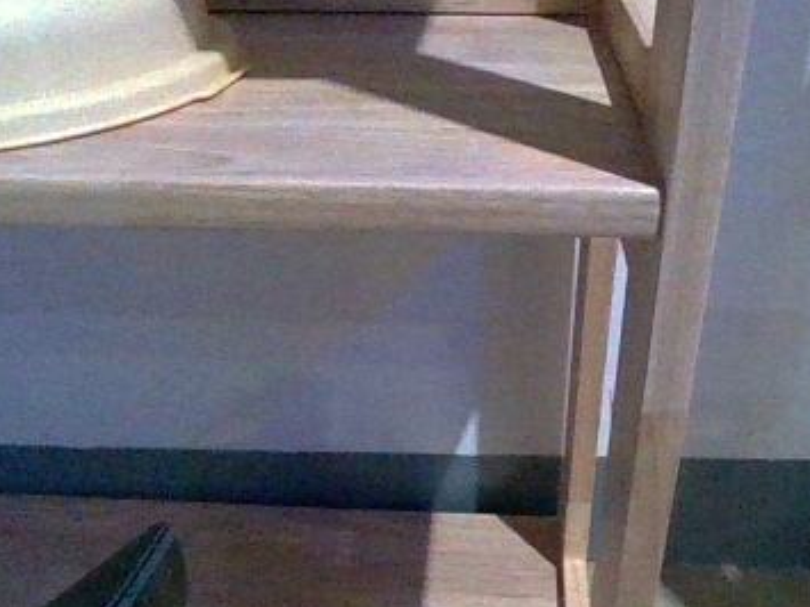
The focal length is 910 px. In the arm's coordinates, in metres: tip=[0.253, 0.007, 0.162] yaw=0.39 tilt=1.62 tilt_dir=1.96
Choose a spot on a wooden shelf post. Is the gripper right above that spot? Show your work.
Wooden shelf post: at (660, 384)
Where the gripper would land: below the image
Gap right in the image ≈ 0.064 m
Gap up in the image ≈ 0.205 m
Image right, in the arm's axes = (cos(yaw), sin(yaw)) = (cos(0.39), sin(0.39)) = (0.925, 0.380)
Image up, in the arm's axes = (-sin(yaw), cos(yaw)) = (-0.380, 0.925)
Move = gap right × image right + gap up × image up = 0.064 × (0.925, 0.380) + 0.205 × (-0.380, 0.925) = (-0.019, 0.214) m
Target = tip + move = (0.253, 0.007) + (-0.019, 0.214) = (0.234, 0.221) m
Length of the move = √((-0.019)² + 0.214²) = 0.215 m
Lined up (within 0.02 m)? 0.215 ≥ 0.02, so no
